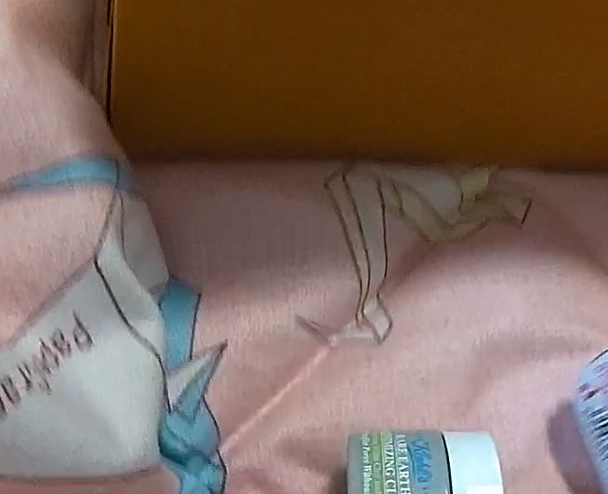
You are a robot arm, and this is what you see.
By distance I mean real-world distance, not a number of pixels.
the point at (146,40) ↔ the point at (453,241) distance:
11.7 centimetres
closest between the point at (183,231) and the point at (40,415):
The point at (40,415)
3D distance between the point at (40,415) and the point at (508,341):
13.6 centimetres
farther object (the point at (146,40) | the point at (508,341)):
The point at (508,341)
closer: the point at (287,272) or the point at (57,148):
The point at (57,148)
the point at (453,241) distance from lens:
22.0 centimetres
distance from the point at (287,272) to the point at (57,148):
7.9 centimetres
